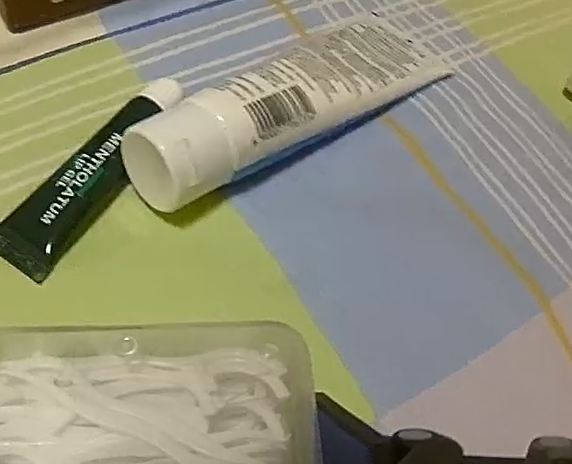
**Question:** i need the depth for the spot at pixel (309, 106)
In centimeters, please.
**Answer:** 19.8 cm

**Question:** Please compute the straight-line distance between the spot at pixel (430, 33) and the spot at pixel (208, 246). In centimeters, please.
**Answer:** 14.3 cm

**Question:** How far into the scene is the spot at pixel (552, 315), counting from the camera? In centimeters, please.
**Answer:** 19.3 cm

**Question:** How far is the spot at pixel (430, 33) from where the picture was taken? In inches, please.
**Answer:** 10.2 in

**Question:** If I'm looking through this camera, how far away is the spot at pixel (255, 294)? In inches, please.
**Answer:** 7.1 in

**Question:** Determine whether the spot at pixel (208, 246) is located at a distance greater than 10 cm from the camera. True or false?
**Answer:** True

